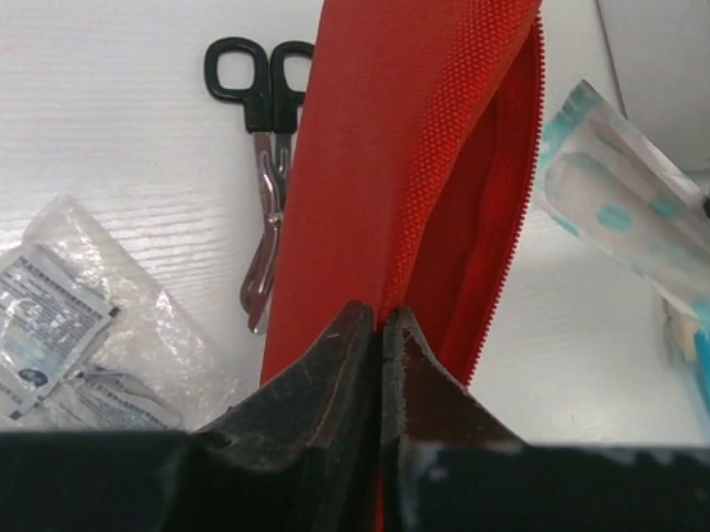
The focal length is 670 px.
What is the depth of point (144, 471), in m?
0.032
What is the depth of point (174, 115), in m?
0.313
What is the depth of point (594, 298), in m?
0.389
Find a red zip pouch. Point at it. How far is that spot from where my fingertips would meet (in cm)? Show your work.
Where the fingertips would meet: pixel (383, 314), depth ≈ 14.9 cm
Red zip pouch: pixel (420, 117), depth ≈ 13.4 cm
Forward = object depth - fingertip depth = 13.4 - 14.9 = -1.5 cm
Right of the fingertips ≈ 0.8 cm
Down from the fingertips ≈ -4.1 cm
Total distance = √(forward² + right² + down²) = √((-1.5)² + 0.8² + (-4.1)²) = 4.4 cm
